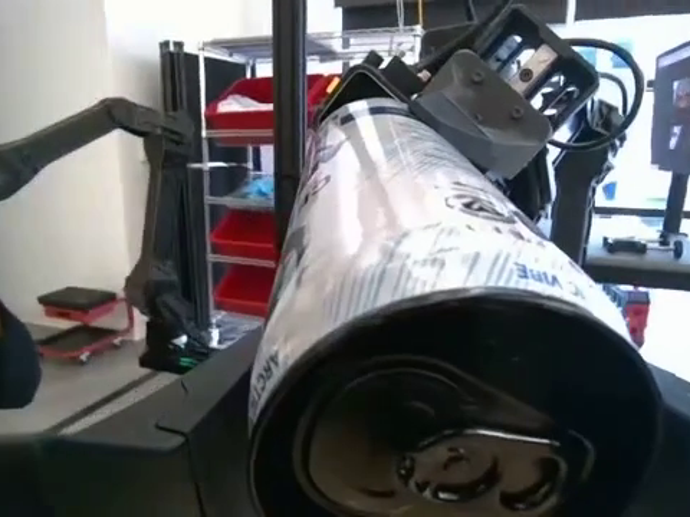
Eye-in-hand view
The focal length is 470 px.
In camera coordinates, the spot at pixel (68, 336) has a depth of 313.8 centimeters.
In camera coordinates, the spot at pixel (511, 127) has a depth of 19.5 centimeters.
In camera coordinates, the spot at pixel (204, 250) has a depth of 296.3 centimeters.
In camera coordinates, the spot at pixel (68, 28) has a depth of 239.9 centimeters.
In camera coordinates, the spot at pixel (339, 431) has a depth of 6.8 centimeters.
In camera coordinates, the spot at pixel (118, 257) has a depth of 302.9 centimeters.
